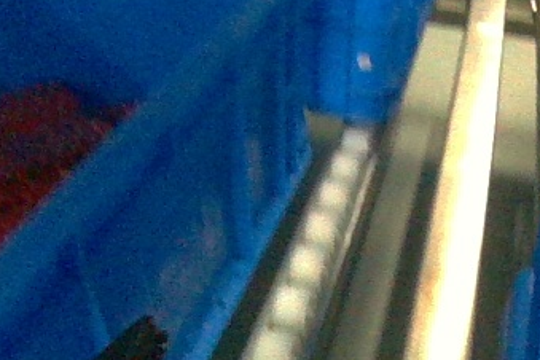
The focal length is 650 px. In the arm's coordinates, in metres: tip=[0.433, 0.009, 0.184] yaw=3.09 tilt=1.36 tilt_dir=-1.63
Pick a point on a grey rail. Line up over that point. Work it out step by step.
Grey rail: pixel (457, 249)
Going straight down, the gripper lands: below the picture
Offset right in the picture ≈ 0.071 m
Offset up in the picture ≈ 0.234 m
Picture right, in the arm's axes = (cos(yaw), sin(yaw)) = (cos(3.09), sin(3.09)) = (-0.999, 0.052)
Picture up, in the arm's axes = (-sin(yaw), cos(yaw)) = (-0.052, -0.999)
Move = offset right × picture right + offset up × picture up = 0.071 × (-0.999, 0.052) + 0.234 × (-0.052, -0.999) = (-0.083, -0.230) m
Goal = tip + move = (0.433, 0.009) + (-0.083, -0.230) = (0.350, -0.221) m
Distance to move = √((-0.083)² + (-0.230)²) = 0.245 m
Lined up to begin with (within 0.02 m)? 0.245 ≥ 0.02, so no
